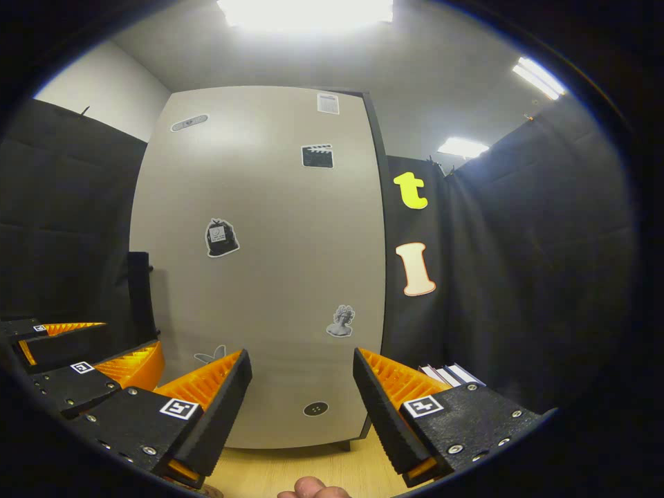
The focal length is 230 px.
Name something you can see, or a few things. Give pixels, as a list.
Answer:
- wooden tabletop (299, 469)

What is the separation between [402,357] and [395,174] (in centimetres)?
114.7

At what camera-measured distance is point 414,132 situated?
1542 mm

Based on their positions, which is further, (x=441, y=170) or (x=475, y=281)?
(x=441, y=170)

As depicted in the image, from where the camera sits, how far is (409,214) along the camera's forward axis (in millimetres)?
1147

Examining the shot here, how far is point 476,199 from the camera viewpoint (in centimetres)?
99.4

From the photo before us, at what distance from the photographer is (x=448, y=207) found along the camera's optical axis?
3.796ft

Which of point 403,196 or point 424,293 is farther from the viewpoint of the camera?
point 403,196

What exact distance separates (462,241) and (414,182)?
50.9 cm

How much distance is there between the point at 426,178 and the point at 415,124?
77.8 centimetres

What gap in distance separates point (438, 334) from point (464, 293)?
0.248 m

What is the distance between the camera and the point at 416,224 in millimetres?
1121

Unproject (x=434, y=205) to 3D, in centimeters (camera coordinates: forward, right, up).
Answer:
(118.9, 61.2, 29.3)

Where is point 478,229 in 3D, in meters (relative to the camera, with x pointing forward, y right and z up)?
(0.952, 0.762, 0.118)

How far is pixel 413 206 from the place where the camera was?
1.173 m

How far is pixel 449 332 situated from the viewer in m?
0.881

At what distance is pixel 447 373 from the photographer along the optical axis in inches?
16.74

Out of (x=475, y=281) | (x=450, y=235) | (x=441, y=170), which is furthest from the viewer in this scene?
(x=441, y=170)
